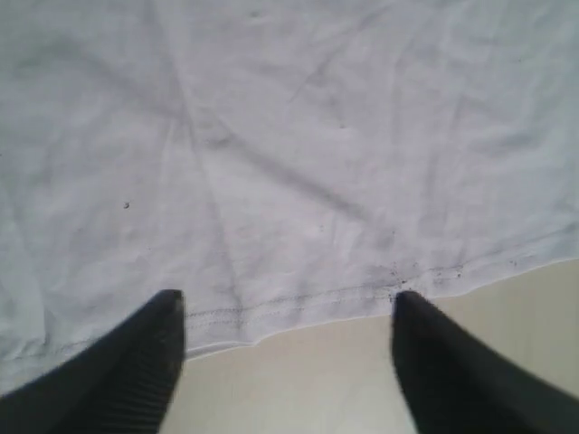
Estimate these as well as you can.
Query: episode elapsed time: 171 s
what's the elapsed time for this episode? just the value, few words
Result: 171 s
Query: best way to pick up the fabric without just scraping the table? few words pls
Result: Pinch a fold and lift gently
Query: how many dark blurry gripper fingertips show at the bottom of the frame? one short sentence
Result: There are two dark gripper fingertips.
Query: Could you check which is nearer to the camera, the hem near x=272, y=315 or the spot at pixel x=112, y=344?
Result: spot at pixel x=112, y=344
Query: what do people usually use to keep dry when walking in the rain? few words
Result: An umbrella or raincoat
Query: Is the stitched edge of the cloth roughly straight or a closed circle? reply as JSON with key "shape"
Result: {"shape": "roughly straight"}
